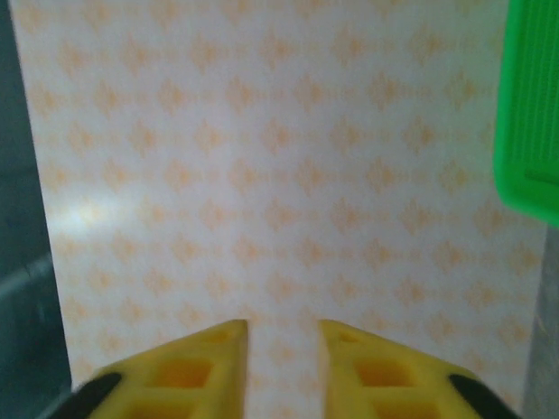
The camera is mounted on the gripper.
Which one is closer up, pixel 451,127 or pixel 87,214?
Pixel 451,127.
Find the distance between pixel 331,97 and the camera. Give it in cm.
59.1 centimetres.
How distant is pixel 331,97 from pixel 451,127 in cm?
20.4 centimetres.
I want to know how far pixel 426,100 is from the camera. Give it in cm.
57.3 centimetres.
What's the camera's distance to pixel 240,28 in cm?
58.3 centimetres.
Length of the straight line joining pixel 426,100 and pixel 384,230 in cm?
23.1 centimetres.
